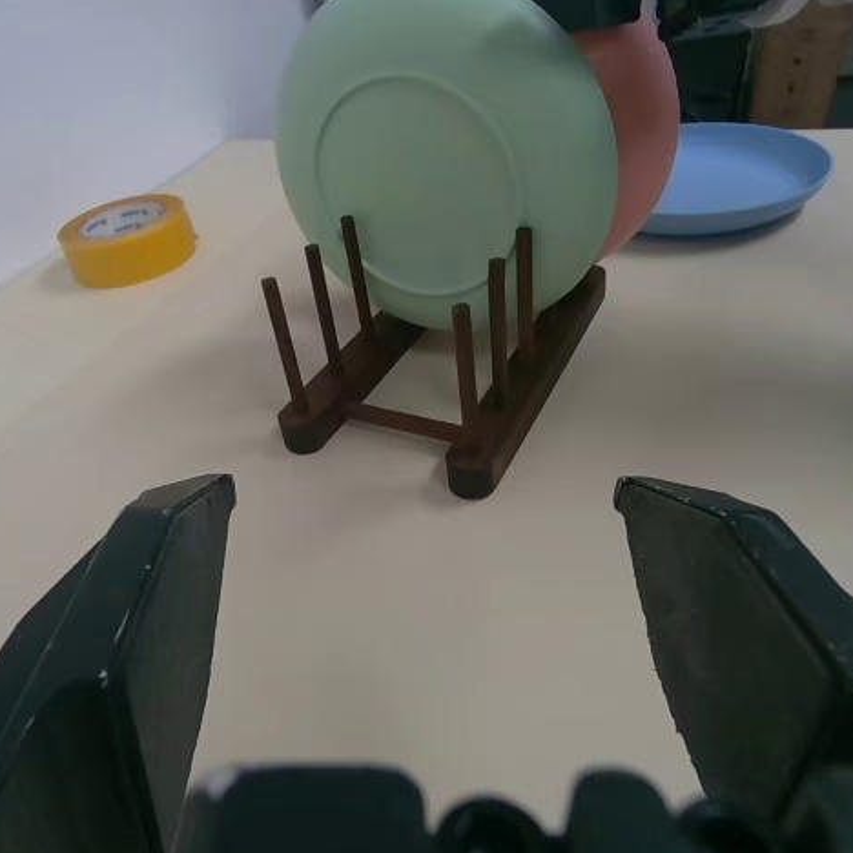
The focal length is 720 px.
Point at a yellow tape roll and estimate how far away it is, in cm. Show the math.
Position in the image: (128, 239)
Edges: (67, 261), (190, 221)
Apparent size = √((190 − 67)² + (261 − 221)²) = 129 px
Real size ≈ 10.2 cm
Distance from the camera = focal length × real size ÷ apparent size = 720 × 10.2 ÷ 129 = 56.9 cm
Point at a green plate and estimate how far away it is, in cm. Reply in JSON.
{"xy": [443, 150], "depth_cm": 31.6}
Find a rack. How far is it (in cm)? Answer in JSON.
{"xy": [432, 370], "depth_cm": 41.0}
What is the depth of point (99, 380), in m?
0.46
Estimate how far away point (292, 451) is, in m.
0.36
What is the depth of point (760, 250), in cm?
45.7
